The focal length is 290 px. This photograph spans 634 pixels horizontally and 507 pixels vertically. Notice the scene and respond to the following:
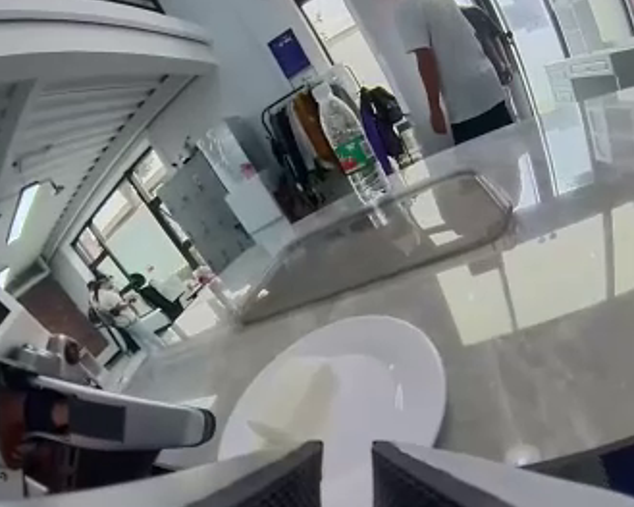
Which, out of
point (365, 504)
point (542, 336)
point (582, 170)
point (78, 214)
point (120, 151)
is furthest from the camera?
point (78, 214)

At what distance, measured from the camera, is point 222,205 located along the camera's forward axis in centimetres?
327.3

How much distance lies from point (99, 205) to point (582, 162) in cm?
574.6

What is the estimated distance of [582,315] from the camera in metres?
0.120

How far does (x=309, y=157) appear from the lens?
2794mm

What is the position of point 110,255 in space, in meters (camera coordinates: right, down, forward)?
(-3.738, -0.050, 4.715)

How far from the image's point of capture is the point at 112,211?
4369mm

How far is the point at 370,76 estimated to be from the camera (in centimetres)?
303.8

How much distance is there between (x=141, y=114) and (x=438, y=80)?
3645 mm

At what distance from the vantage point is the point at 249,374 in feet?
0.832

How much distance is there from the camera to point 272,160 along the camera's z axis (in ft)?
10.808

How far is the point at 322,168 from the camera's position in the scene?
2.852m

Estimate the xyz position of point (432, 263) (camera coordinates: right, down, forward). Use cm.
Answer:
(10.4, 0.7, 24.8)

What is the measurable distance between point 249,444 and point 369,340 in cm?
10.5

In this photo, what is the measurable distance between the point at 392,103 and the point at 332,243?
2.679 metres

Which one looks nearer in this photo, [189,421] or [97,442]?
[97,442]

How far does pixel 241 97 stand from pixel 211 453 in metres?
3.593

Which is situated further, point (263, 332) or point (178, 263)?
point (178, 263)

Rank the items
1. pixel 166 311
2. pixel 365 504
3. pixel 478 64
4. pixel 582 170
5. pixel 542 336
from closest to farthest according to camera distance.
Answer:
pixel 365 504, pixel 542 336, pixel 582 170, pixel 478 64, pixel 166 311

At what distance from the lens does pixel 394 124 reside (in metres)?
2.717

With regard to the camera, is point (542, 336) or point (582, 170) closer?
point (542, 336)

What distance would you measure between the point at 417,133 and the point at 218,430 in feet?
6.211

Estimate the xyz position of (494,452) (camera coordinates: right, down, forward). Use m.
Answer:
(0.075, 0.083, 0.092)
